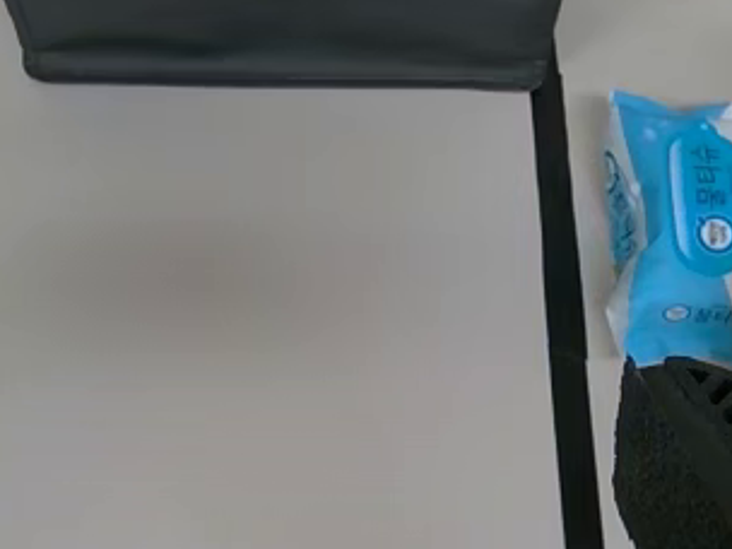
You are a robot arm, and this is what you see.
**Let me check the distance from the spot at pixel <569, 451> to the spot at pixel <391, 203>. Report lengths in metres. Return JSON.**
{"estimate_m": 0.162}

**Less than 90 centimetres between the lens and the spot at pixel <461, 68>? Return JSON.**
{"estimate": true}

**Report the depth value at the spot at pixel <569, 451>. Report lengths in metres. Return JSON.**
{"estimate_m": 0.450}

